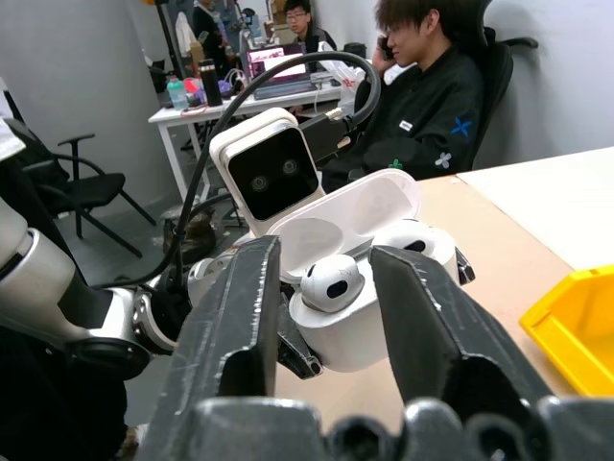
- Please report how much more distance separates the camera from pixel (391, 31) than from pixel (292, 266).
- roughly 86.6 centimetres
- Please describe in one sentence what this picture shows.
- Dark gripper fingers are positioned around an open white earbud case above a table, with a white robotic arm nearby and people seated in the office behind.
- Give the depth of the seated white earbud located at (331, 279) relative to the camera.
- roughly 13.0 centimetres
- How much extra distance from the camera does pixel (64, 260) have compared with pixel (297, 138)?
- roughly 11.8 centimetres
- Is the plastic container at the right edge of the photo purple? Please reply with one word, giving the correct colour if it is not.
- Yellow
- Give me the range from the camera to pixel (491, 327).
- roughly 6.4 centimetres
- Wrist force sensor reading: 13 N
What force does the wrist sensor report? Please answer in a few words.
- 13 N
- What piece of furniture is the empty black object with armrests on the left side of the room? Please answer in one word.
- Chair
